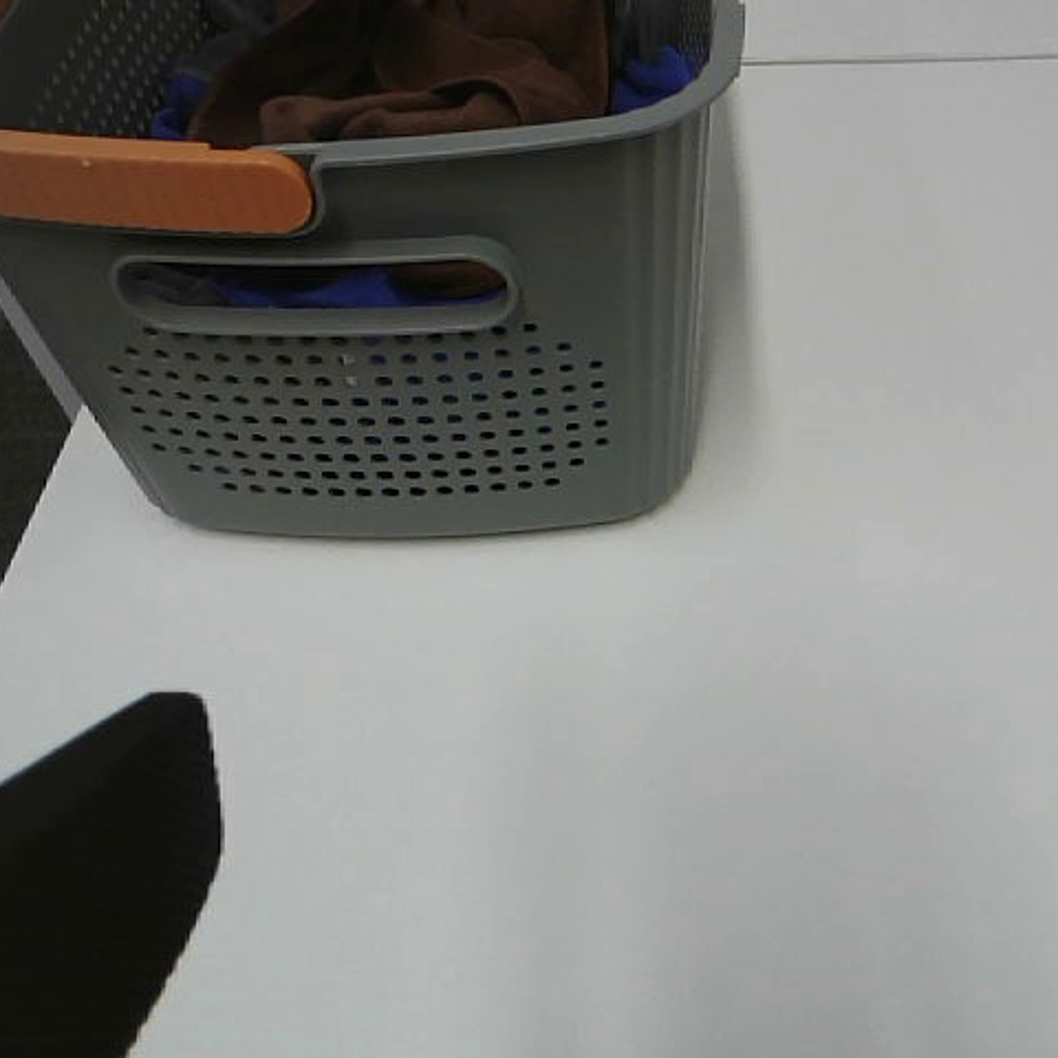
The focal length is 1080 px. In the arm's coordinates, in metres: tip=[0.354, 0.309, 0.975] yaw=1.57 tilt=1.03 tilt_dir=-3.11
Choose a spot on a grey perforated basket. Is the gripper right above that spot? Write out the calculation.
Grey perforated basket: at (426, 419)
Going straight down, the gripper lands: below the image
Gap right in the image ≈ -0.085 m
Gap up in the image ≈ 0.210 m
Image right, in the arm's axes = (cos(yaw), sin(yaw)) = (cos(1.57), sin(1.57)) = (0.001, 1.000)
Image up, in the arm's axes = (-sin(yaw), cos(yaw)) = (-1.000, 0.001)
Move = gap right * image right + gap up * image up = -0.085 * (0.001, 1.000) + 0.210 * (-1.000, 0.001) = (-0.210, -0.085) m
New position = tip + move = (0.354, 0.309) + (-0.210, -0.085) = (0.144, 0.224) m
Length of the move = sqrt((-0.210)^2 + (-0.085)^2) = 0.227 m
Lined up (within 0.02 m)? 0.227 >= 0.02, so no
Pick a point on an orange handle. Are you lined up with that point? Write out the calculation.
Orange handle: at (126, 179)
Going straight down, the gripper lands: below the image
Gap right in the image ≈ -0.142 m
Gap up in the image ≈ 0.195 m
Image right, in the arm's axes = (cos(yaw), sin(yaw)) = (cos(1.57), sin(1.57)) = (0.001, 1.000)
Image up, in the arm's axes = (-sin(yaw), cos(yaw)) = (-1.000, 0.001)
Move = gap right * image right + gap up * image up = -0.142 * (0.001, 1.000) + 0.195 * (-1.000, 0.001) = (-0.195, -0.142) m
New position = tip + move = (0.354, 0.309) + (-0.195, -0.142) = (0.159, 0.167) m
Length of the move = sqrt((-0.195)^2 + (-0.142)^2) = 0.241 m
Lined up (within 0.02 m)? 0.241 >= 0.02, so no
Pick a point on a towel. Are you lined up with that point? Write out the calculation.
Towel: at (404, 78)
Going straight down, the gripper lands: below the image
Gap right in the image ≈ -0.108 m
Gap up in the image ≈ 0.371 m
Image right, in the arm's axes = (cos(yaw), sin(yaw)) = (cos(1.57), sin(1.57)) = (0.001, 1.000)
Image up, in the arm's axes = (-sin(yaw), cos(yaw)) = (-1.000, 0.001)
Move = gap right * image right + gap up * image up = -0.108 * (0.001, 1.000) + 0.371 * (-1.000, 0.001) = (-0.371, -0.108) m
New position = tip + move = (0.354, 0.309) + (-0.371, -0.108) = (-0.017, 0.201) m
Length of the move = sqrt((-0.371)^2 + (-0.108)^2) = 0.386 m
Lined up (within 0.02 m)? 0.386 >= 0.02, so no
